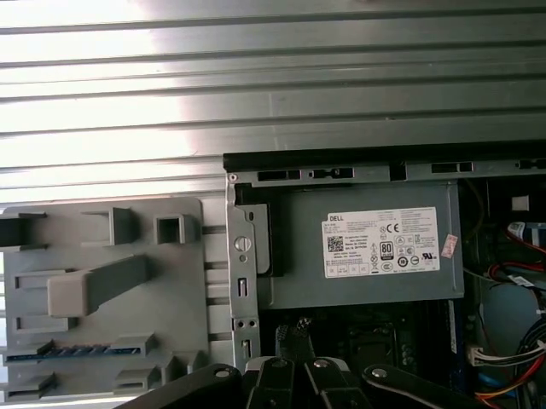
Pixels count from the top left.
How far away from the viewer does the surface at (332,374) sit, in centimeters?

9.7 centimeters

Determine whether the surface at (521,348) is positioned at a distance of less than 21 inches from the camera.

yep

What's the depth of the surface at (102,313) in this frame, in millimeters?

368 millimeters

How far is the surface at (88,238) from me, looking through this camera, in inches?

14.6 inches

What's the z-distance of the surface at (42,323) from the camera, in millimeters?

356 millimeters

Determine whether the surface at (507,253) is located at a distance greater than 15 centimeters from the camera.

yep

